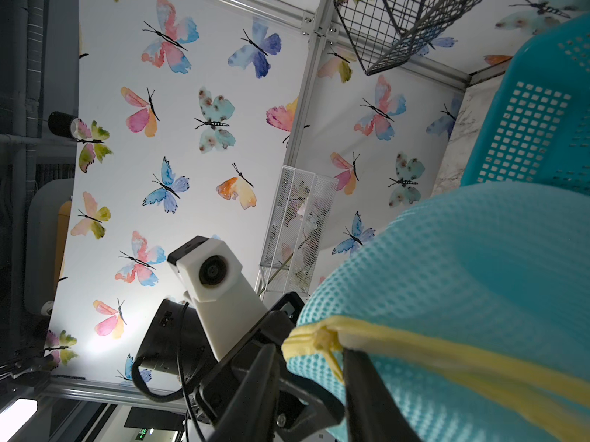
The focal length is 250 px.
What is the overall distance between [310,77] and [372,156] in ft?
0.837

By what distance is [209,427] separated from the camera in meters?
0.150

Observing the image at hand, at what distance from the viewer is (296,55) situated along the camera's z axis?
2.005ft

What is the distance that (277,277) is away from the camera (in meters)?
0.607

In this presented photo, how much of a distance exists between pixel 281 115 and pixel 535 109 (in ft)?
1.655

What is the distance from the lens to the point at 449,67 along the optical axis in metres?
0.602

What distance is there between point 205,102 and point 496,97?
0.614m

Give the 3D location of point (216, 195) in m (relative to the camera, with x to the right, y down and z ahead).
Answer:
(-0.219, -0.068, 0.704)

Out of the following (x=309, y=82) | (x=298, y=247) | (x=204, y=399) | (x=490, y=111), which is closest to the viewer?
(x=204, y=399)

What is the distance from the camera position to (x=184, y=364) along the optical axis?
207 mm

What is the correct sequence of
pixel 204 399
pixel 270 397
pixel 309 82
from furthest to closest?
pixel 309 82
pixel 204 399
pixel 270 397

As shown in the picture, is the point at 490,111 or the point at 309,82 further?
the point at 309,82

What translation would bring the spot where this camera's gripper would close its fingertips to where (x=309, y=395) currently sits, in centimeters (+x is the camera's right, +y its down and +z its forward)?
(0.3, 3.1, 2.8)

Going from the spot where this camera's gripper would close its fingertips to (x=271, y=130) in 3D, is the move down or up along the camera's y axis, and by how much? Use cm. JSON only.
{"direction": "up", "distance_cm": 27.5}

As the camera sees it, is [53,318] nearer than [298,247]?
No

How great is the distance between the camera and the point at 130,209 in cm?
70.3

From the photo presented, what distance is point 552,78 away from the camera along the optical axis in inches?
13.29

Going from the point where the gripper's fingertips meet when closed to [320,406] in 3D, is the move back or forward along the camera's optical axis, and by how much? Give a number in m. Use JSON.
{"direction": "forward", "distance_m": 0.026}

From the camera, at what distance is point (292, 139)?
2.108ft

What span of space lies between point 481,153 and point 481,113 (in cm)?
21.7

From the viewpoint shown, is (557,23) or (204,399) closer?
(204,399)

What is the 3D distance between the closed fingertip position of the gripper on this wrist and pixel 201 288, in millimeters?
87

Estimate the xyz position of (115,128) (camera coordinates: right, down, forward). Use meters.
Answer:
(-0.463, -0.224, 0.657)

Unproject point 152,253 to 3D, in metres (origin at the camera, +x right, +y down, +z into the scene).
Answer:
(-0.408, 0.088, 0.727)

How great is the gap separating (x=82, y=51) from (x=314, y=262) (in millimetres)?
721

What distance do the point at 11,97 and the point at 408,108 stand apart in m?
2.626

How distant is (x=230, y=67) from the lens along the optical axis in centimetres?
61.9
